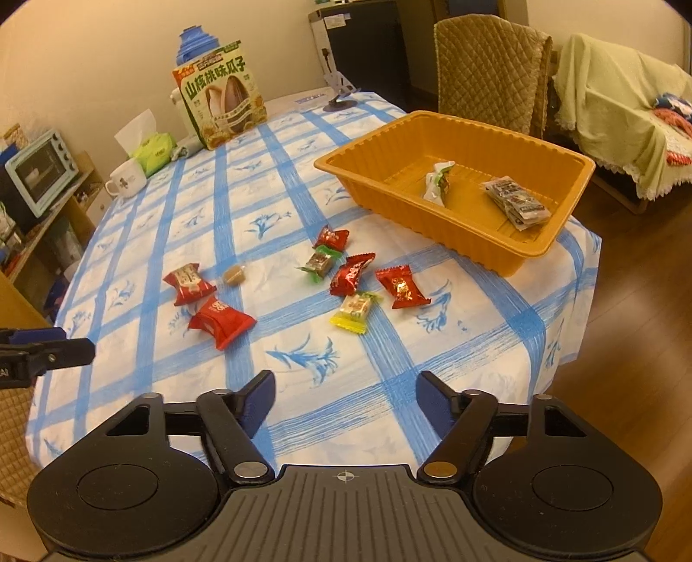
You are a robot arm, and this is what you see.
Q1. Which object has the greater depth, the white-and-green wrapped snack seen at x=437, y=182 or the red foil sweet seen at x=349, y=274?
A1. white-and-green wrapped snack

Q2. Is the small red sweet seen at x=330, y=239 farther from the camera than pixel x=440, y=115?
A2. nope

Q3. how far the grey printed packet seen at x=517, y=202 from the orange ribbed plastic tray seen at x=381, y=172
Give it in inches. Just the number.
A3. 7.1

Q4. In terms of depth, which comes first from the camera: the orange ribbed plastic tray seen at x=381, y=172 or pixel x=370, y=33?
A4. orange ribbed plastic tray seen at x=381, y=172

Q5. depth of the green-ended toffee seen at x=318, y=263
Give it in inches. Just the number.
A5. 12.4

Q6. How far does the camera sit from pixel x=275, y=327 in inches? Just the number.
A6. 11.5

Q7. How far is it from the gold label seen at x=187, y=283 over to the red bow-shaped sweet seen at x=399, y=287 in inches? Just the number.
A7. 8.9

